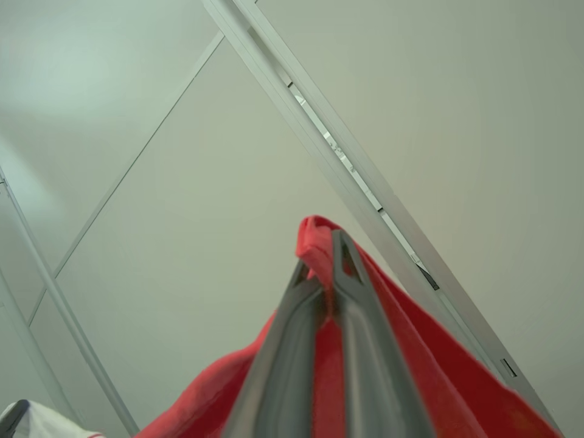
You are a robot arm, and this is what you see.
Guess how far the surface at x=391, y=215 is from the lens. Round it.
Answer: Roughly 49 cm
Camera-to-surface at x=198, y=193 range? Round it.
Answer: Roughly 66 cm
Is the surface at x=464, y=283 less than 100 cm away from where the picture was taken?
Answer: Yes
